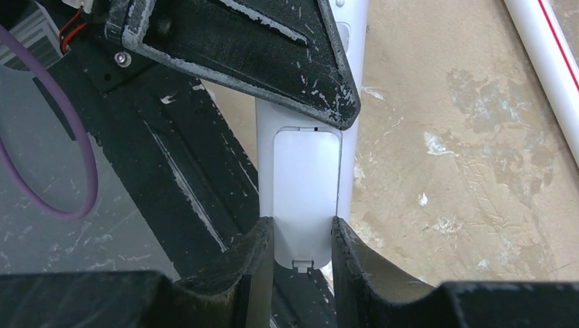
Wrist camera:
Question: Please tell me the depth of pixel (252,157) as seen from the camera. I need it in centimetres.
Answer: about 29.5 centimetres

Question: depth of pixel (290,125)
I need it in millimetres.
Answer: about 144 millimetres

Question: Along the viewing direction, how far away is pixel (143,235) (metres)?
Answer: about 0.306 metres

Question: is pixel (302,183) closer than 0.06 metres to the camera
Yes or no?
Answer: no

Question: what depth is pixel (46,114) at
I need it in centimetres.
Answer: about 31.0 centimetres

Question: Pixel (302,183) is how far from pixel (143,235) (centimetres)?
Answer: about 21.6 centimetres

